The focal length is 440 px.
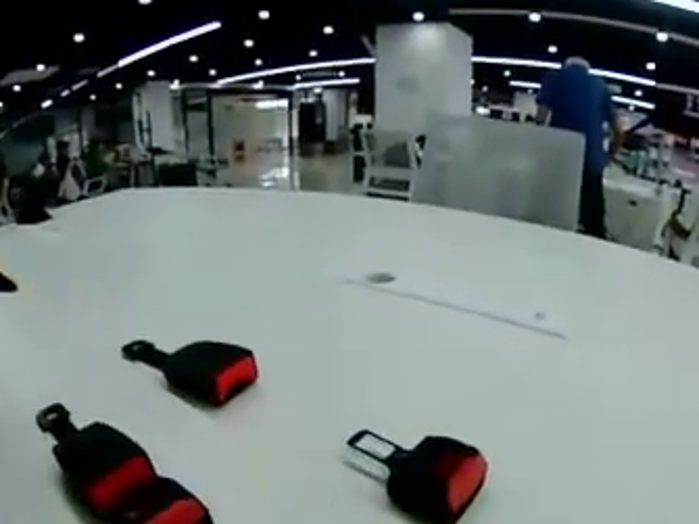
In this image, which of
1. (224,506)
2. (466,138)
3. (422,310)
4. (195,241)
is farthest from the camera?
(466,138)

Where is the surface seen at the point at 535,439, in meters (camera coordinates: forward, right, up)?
(0.286, 0.140, -0.124)

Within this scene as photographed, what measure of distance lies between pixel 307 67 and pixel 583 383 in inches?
260.89

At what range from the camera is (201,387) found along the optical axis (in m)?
0.320

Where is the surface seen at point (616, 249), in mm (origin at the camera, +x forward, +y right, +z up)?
(894, 616, 59)

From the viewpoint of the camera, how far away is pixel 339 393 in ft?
1.113

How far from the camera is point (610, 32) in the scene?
14.009 feet

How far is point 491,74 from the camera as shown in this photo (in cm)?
598.7

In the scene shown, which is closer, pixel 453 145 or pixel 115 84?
pixel 453 145

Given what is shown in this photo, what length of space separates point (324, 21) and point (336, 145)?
1.818 meters

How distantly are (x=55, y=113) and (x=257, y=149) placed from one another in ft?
10.125

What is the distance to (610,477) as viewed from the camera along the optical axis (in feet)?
0.797

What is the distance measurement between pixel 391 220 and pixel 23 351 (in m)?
0.762

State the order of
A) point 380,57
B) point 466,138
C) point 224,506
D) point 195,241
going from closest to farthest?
point 224,506, point 195,241, point 466,138, point 380,57

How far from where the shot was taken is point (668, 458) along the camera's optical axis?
0.841 ft

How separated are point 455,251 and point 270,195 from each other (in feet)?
2.264

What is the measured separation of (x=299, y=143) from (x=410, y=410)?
245.19 inches

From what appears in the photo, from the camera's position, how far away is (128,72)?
565.6cm

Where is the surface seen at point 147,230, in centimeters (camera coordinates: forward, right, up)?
(93.2, -45.4, 8.7)

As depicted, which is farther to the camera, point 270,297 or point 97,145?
point 97,145

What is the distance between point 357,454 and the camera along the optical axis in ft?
0.890

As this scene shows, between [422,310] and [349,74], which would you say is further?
[349,74]

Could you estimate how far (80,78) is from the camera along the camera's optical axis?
5269 millimetres
